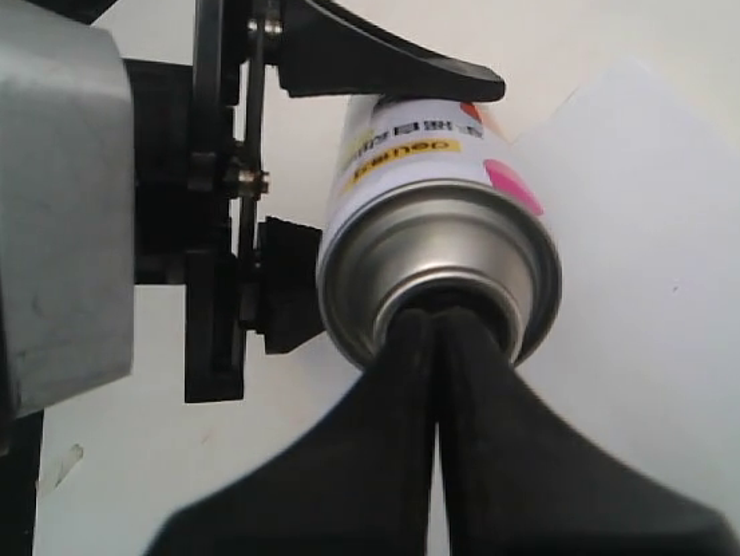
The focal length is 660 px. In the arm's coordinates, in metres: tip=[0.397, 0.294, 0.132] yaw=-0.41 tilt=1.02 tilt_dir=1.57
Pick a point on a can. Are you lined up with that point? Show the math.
Can: at (435, 224)
Going straight down, the gripper lands at: (661, 497)
Offset right in the picture ≈ -0.002 m
Offset up in the picture ≈ 0.036 m
Picture right, in the arm's axes = (cos(yaw), sin(yaw)) = (cos(-0.41), sin(-0.41)) = (0.917, -0.399)
Picture up, in the arm's axes = (-sin(yaw), cos(yaw)) = (0.399, 0.917)
Move = offset right * picture right + offset up * picture up = -0.002 * (0.917, -0.399) + 0.036 * (0.399, 0.917) = (0.013, 0.034) m
Goal = tip + move = (0.397, 0.294) + (0.013, 0.034) = (0.410, 0.328) m
Length of the move = sqrt(0.013^2 + 0.034^2) = 0.036 m
Lined up (within 0.02 m)? 0.036 >= 0.02, so no
